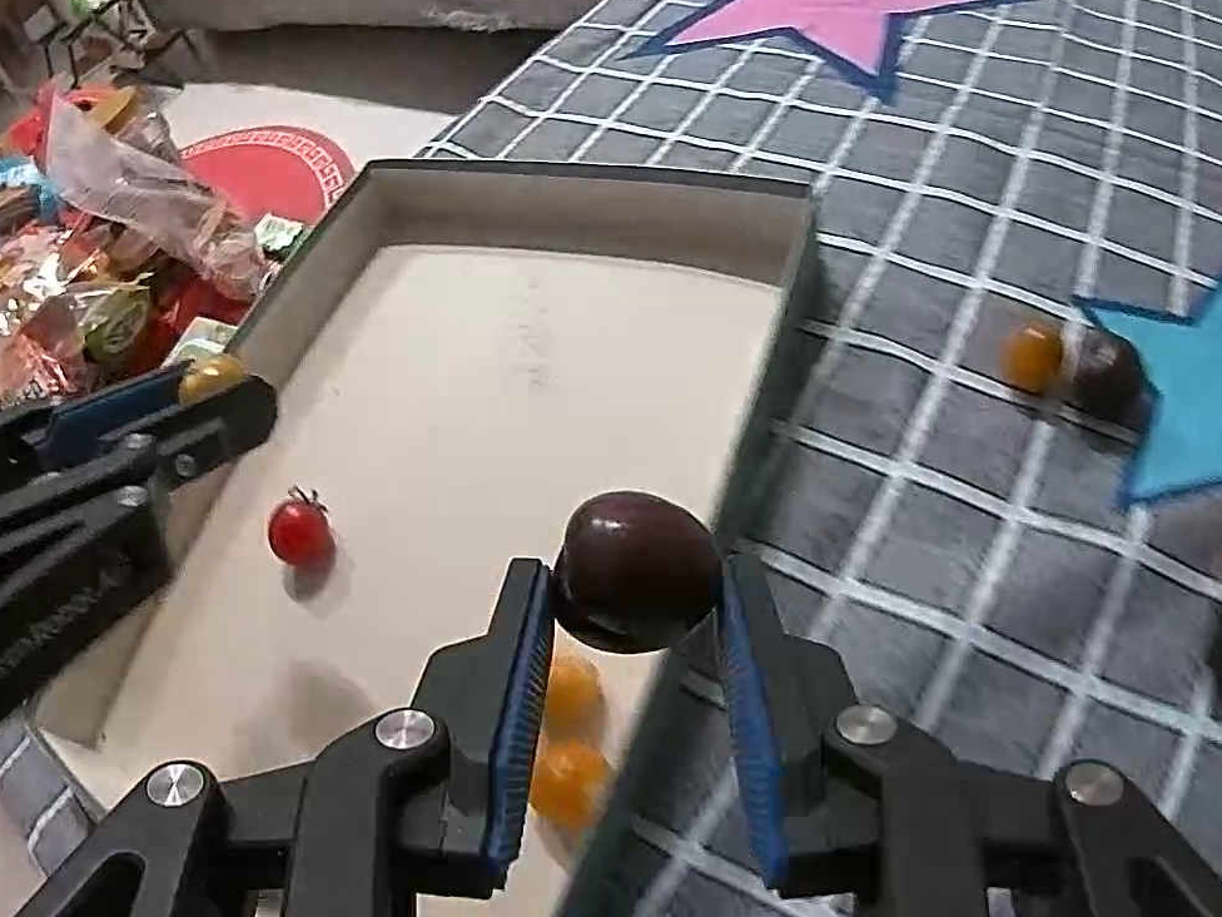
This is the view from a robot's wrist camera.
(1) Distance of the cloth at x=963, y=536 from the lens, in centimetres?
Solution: 20.9 centimetres
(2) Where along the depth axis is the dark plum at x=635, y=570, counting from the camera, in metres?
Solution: 0.113 metres
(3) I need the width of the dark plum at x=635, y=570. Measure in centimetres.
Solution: 2.6 centimetres
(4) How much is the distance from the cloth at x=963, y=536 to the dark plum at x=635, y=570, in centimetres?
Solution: 13.8 centimetres
